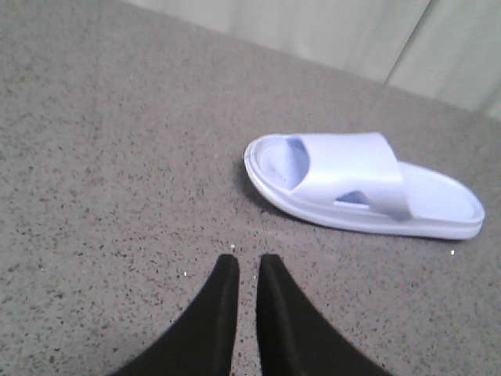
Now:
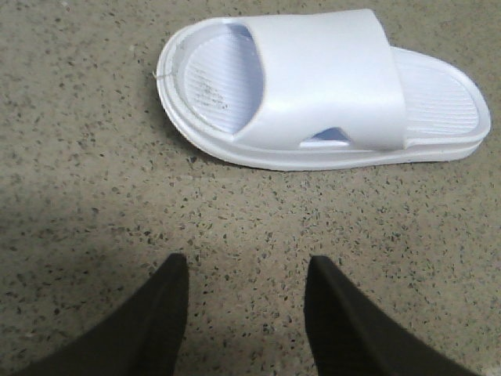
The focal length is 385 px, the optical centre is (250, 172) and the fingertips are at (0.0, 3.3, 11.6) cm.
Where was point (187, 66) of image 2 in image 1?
[262, 155]
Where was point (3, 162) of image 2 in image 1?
[154, 196]
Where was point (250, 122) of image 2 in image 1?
[300, 183]
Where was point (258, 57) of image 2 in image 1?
[306, 151]
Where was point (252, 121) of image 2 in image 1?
[302, 182]
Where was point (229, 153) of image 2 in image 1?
[287, 204]
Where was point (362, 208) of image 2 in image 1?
[386, 261]
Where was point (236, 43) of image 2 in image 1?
[290, 151]
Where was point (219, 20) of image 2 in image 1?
[281, 136]
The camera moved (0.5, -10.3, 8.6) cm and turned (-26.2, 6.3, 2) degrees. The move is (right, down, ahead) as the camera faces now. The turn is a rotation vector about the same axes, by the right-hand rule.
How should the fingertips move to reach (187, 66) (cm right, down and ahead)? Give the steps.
In image 1: (262, 155)
Lens distortion: small
Without the rotation = (262, 155) rotated by (26.2, -6.3, -2) degrees = (213, -39)
Parallax in y = -39 − 66 = -105 px
Pixels from centre = -39 − 172 = -211 px
Depth = (focal length × move down − pixels from centre × move ahead) ÷ parallax = (385 × (-10.3) − (-211) × 8.6) ÷ (-105) = (-3965.5 − (-1814.6)) ÷ (-105) = -2150.9 ÷ (-105) = 20.5 cm
Right of the camera = (x − centre x) × depth ÷ focal length = (187 − 250) × 20.5 ÷ 385 = -3.4 cm
Down from the camera = (y − centre y) × depth ÷ focal length = (66 − 172) × 20.5 ÷ 385 = -5.6 cm
From the fingertips = (right, down, depth) − fingertips = (-3.4, -5.6, 20.5) − (0.0, 3.3, 11.6) = (-3.4, -8.9, 8.9) cm
If I closed now, would that point be between the fingertips? no
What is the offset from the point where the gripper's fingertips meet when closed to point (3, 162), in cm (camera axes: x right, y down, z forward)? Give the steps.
In image 1: (154, 196)
Lens distortion: small
Without the rotation = (154, 196) rotated by (26.2, -6.3, -2) degrees = (95, 14)
Parallax in y = 14 − 162 = -148 px
Pixels from centre = 14 − 172 = -158 px
Depth = (focal length × move down − pixels from centre × move ahead) ÷ parallax = (385 × (-10.3) − (-158) × 8.6) ÷ (-148) = (-3965.5 − (-1358.8)) ÷ (-148) = -2606.7 ÷ (-148) = 17.6 cm
Right of the camera = (x − centre x) × depth ÷ focal length = (3 − 250) × 17.6 ÷ 385 = -11.3 cm
Down from the camera = (y − centre y) × depth ÷ focal length = (162 − 172) × 17.6 ÷ 385 = -0.5 cm
From the fingertips = (right, down, depth) − fingertips = (-11.3, -0.5, 17.6) − (0.0, 3.3, 11.6) = (-11.3, -3.8, 6.0) cm
If I closed now, would that point be between the fingertips? no
